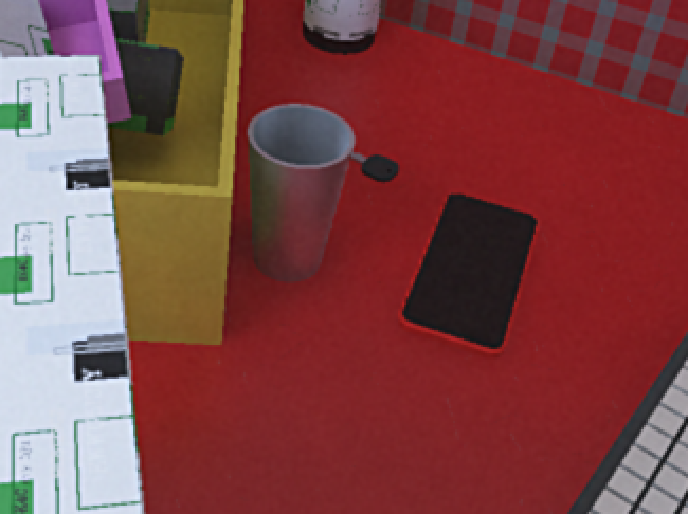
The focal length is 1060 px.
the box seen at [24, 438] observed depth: 25.2 centimetres.
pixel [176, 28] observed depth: 91.4 centimetres.
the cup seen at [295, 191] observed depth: 64.2 centimetres.
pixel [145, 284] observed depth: 62.1 centimetres.
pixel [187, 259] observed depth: 60.8 centimetres.
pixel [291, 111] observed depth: 67.4 centimetres.
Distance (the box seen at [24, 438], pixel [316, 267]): 46.5 centimetres.
